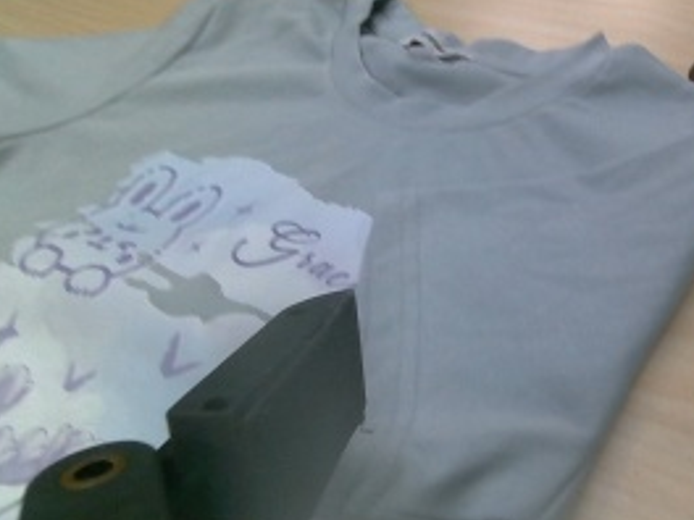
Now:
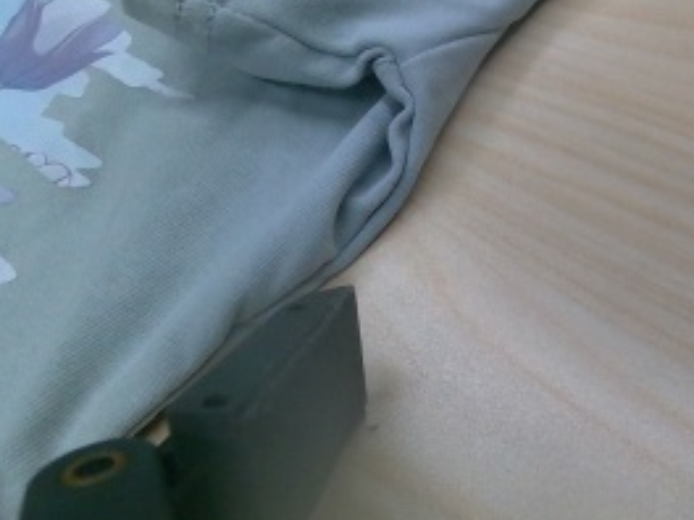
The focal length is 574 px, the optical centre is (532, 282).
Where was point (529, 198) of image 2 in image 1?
out of view
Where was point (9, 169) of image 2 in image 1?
out of view
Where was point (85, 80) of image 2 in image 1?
hidden
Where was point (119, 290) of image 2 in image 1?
out of view
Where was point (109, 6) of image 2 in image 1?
hidden
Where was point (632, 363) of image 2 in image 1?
out of view
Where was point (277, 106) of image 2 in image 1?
out of view
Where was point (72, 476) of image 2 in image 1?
on the gripper
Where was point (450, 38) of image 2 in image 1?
[559, 489]
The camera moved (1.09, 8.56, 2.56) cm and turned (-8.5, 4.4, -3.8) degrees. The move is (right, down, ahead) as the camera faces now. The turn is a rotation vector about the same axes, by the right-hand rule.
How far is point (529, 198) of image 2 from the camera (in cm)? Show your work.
In image 1: out of view, so can't triangulate
Depth by eye ≈ 12.5 cm
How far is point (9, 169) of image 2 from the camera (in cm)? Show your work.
In image 1: out of view, so can't triangulate
Depth by eye ≈ 12.6 cm
